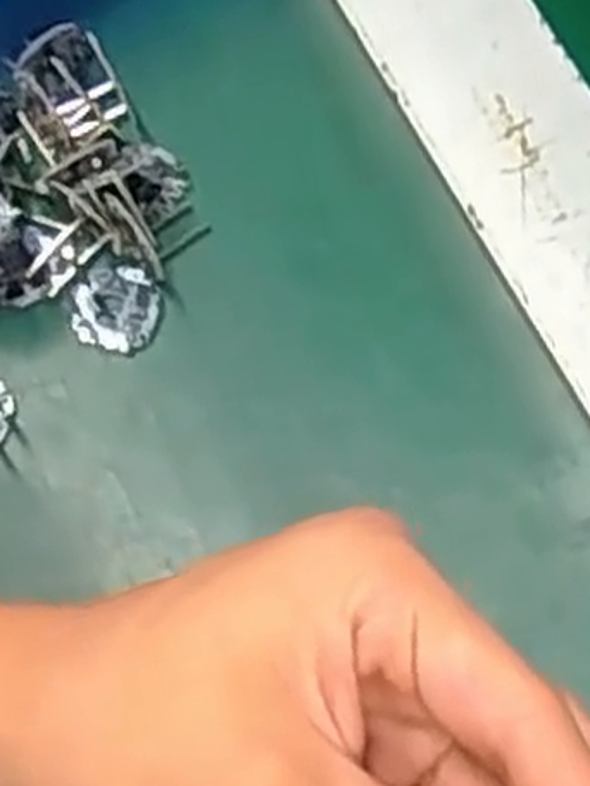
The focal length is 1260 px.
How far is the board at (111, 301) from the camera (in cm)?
33.8
